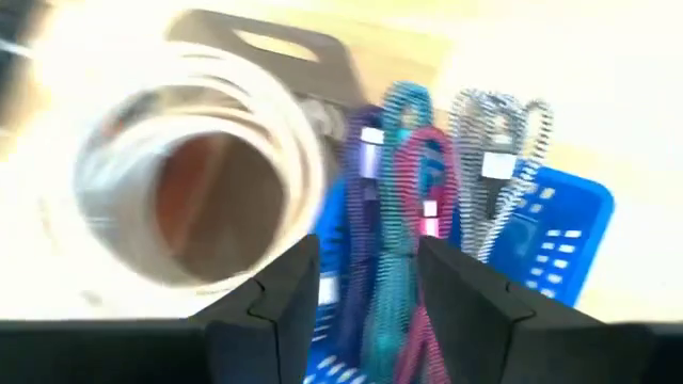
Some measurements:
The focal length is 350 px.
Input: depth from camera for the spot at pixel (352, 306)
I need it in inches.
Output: 7.3in
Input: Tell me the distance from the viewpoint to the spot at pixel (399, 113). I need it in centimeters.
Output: 15.2cm
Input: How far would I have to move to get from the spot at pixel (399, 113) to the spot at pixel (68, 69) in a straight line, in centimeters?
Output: 40.9cm
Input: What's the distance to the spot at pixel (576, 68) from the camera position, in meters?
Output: 0.192m
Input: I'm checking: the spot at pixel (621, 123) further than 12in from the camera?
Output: no
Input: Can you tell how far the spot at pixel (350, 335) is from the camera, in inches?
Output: 7.5in
